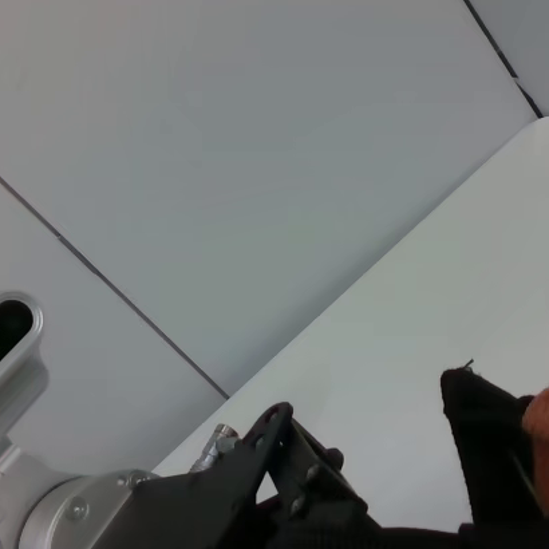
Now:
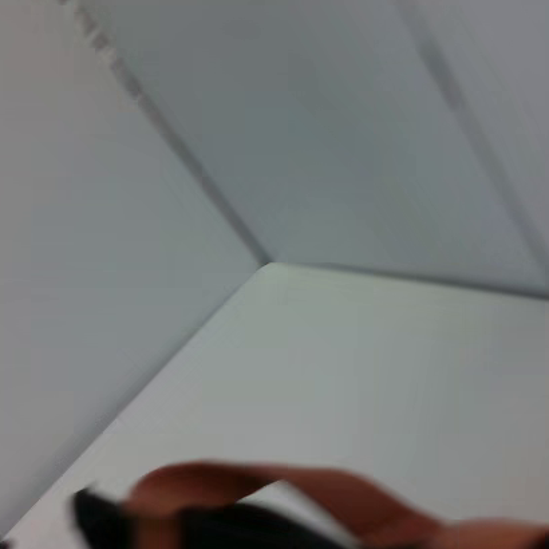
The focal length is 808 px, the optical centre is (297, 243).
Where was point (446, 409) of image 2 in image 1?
out of view
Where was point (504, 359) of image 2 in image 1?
out of view
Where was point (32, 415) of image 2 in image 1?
[279, 257]
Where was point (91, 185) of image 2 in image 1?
[353, 6]
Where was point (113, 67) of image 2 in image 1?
out of view
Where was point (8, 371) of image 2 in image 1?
[257, 209]
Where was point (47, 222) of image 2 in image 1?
[304, 49]
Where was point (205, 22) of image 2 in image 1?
out of view
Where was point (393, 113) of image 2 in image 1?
out of view
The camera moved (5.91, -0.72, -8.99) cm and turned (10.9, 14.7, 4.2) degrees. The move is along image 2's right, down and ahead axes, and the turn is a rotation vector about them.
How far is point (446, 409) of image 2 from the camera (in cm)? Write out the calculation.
Match in image 1: out of view, so can't triangulate
Depth ≈ 54.9 cm
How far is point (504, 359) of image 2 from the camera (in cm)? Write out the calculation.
Match in image 1: out of view, so can't triangulate
Depth ≈ 55.4 cm
